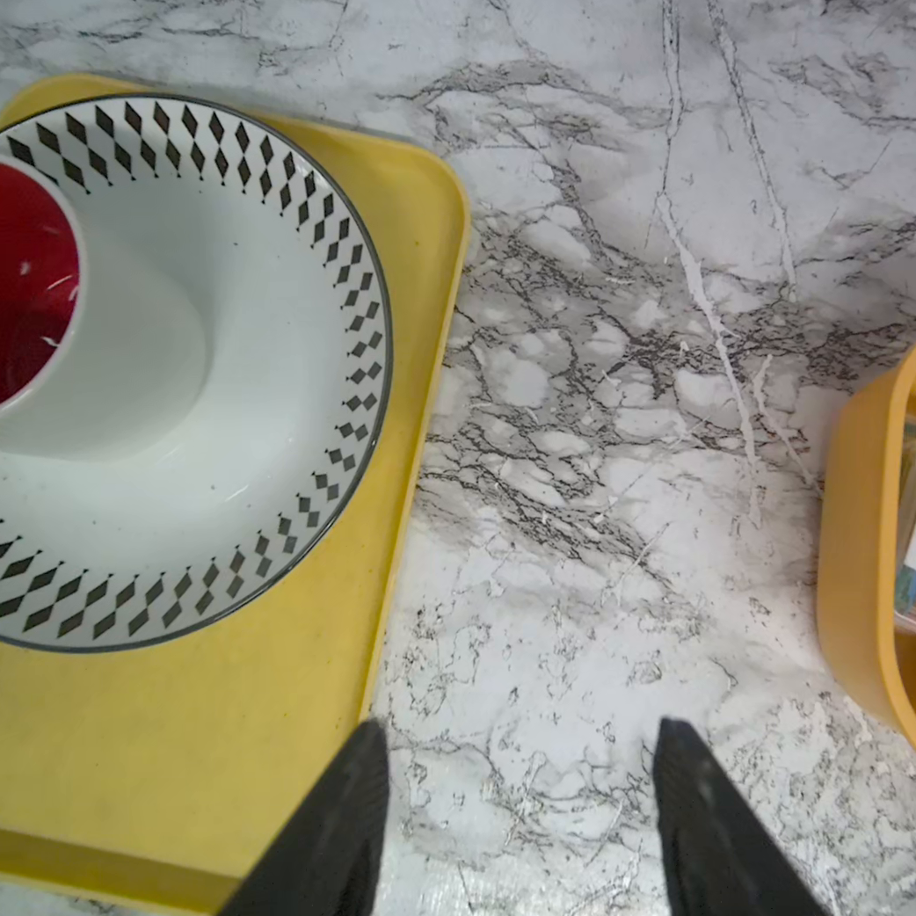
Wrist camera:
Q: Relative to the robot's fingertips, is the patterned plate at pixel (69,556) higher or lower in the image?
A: Higher.
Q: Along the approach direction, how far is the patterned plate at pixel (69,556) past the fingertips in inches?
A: 4.7 inches.
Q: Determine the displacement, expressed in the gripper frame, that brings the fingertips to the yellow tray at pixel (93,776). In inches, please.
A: 6.5 inches left, 5.3 inches down, 3.3 inches forward.
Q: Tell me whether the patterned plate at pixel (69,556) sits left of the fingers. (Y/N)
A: Y.
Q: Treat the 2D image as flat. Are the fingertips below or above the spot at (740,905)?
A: Above.
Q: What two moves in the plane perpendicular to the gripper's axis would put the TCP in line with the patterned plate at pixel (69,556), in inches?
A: 6.8 inches left, 2.4 inches down.
